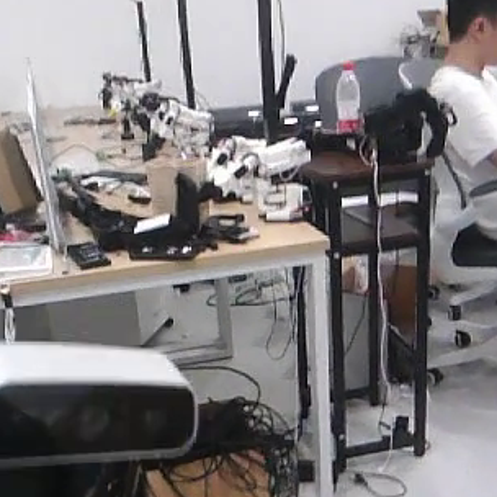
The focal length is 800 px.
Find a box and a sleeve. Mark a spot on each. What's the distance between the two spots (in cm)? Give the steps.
Box: at (0, 151), depth: about 213.8 cm
Sleeve: at (483, 129), depth: about 219.8 cm
Gap in the image plane: about 130.2 cm
Depth gap = 219.8 - 213.8 = 6.0 cm
Total distance = sqrt(gap in the image plane^2 + depth gap^2) = sqrt(130.2^2 + 6.0^2) = 130.3 cm
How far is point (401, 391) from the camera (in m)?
2.609
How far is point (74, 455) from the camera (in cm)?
21.9
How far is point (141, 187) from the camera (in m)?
2.383
